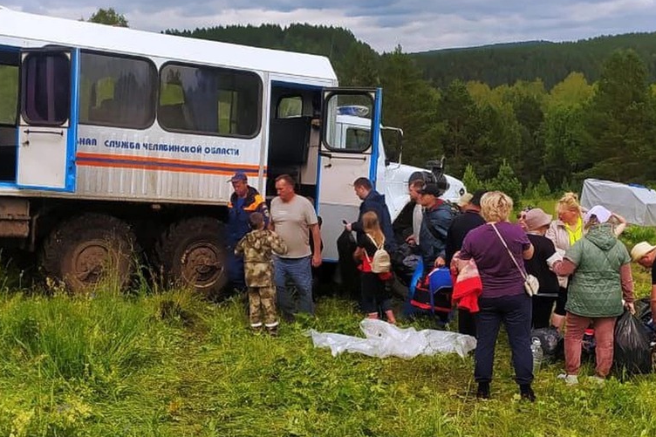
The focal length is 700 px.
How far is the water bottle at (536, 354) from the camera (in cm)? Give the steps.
Edges: (535, 336), (539, 370)
Actual size ≈ 29.7 cm
Apparent size = √((539 − 535)² + (370 − 336)²) = 34 px
Distance = focal length × actual size ÷ apparent size = 700 × 29.7 ÷ 34 = 611.5 cm
